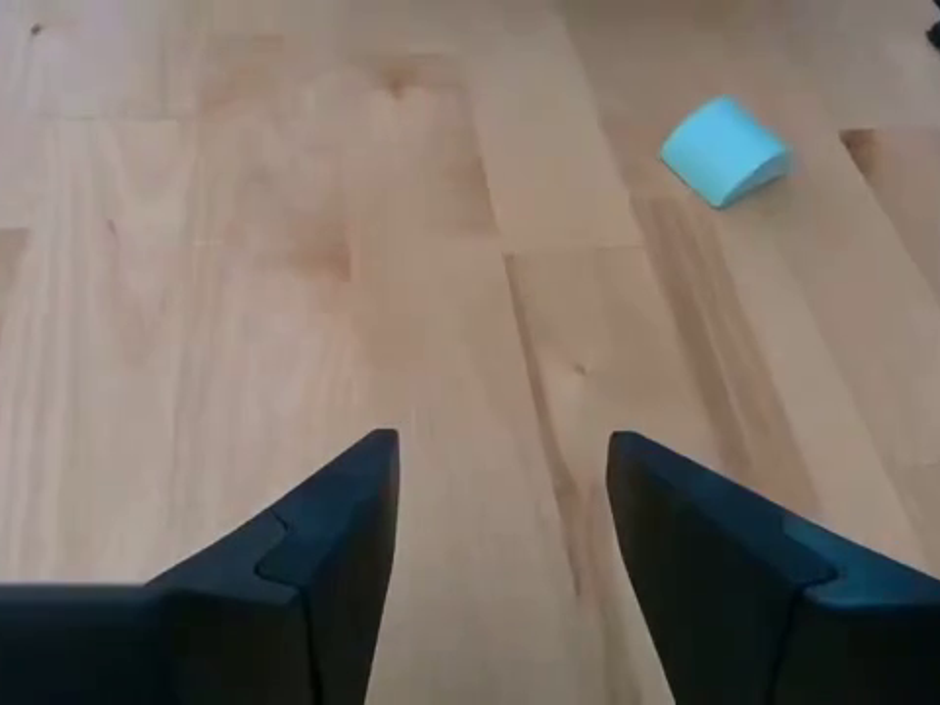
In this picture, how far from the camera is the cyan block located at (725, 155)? 21.0 centimeters
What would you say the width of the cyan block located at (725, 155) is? 3.3 centimeters
